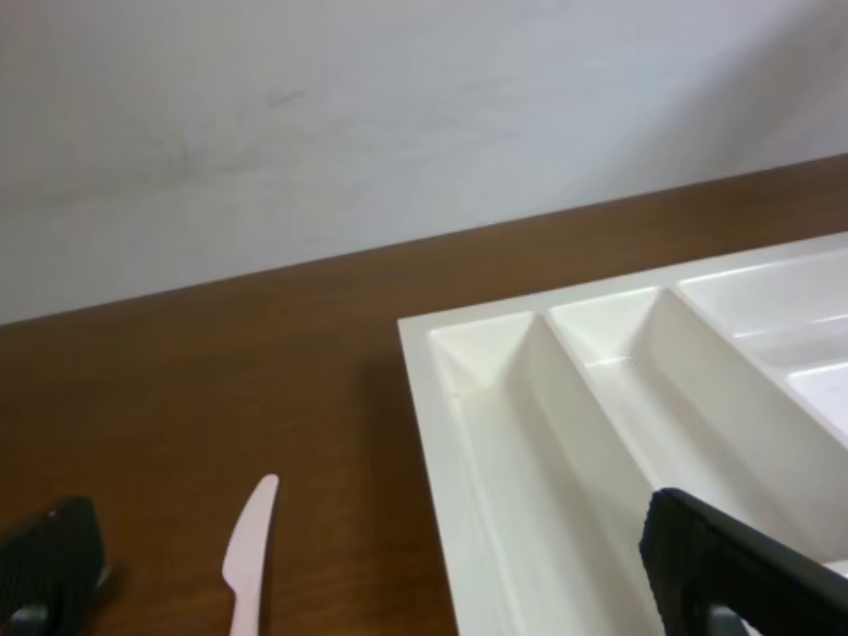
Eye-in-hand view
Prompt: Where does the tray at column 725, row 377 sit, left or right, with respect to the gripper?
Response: right

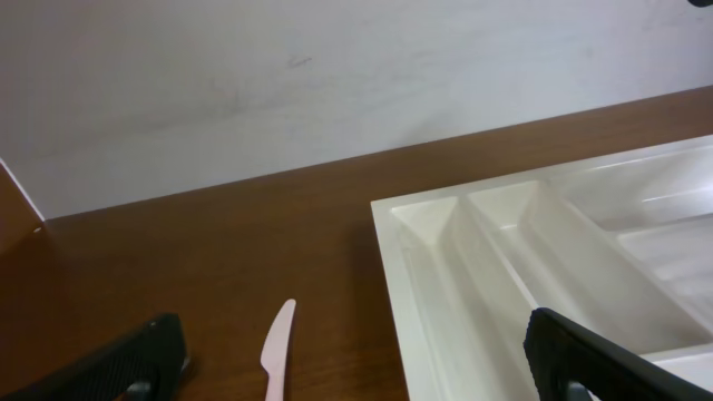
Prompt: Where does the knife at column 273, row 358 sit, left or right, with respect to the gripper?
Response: left

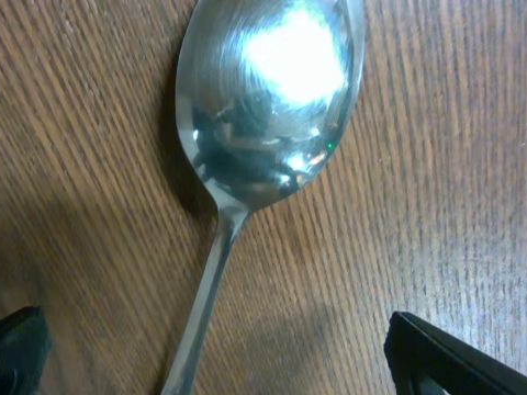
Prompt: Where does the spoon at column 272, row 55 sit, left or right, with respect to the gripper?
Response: right

